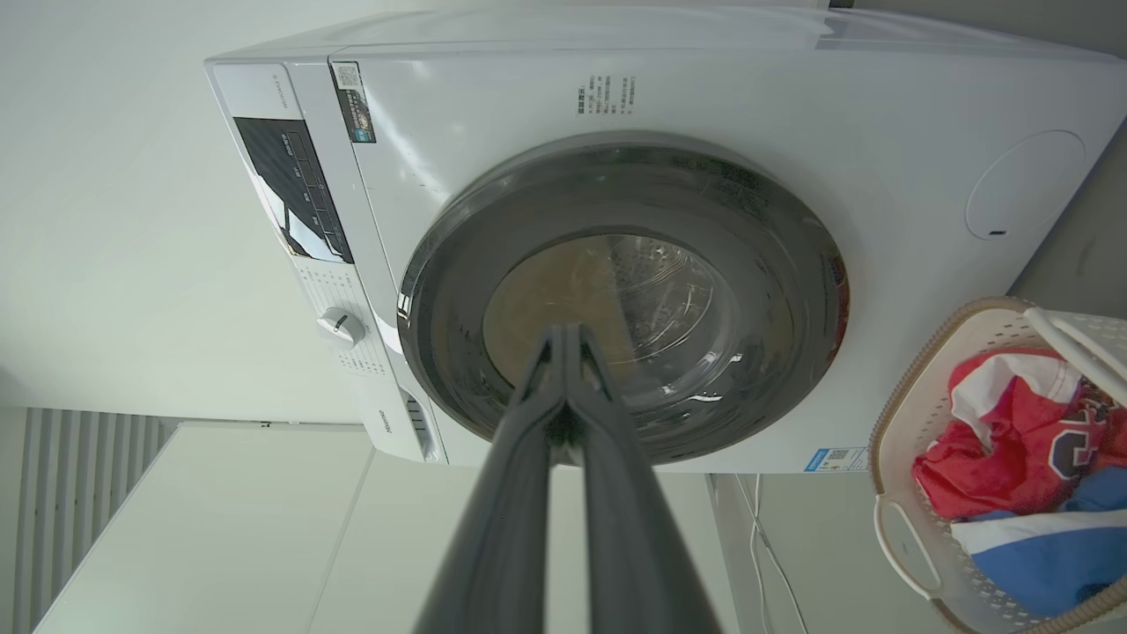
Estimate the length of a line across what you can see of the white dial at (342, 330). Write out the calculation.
True span ~ 5.2 cm
Edges: (324, 312), (356, 343)
Span in pixels = sqrt((356 - 324)**2 + (343 - 312)**2) = 45 px
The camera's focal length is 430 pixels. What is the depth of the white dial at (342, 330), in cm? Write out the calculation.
Distance = focal length * true span / span in pixels = 430 * 5.2 / 45 = 49.7 cm
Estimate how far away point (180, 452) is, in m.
1.438
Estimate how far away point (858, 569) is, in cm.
77.2
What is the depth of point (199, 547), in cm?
118.6
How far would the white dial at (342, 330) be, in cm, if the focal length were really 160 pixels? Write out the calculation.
Distance = focal length * true span / span in pixels = 160 * 5.2 / 45 = 18.5 cm
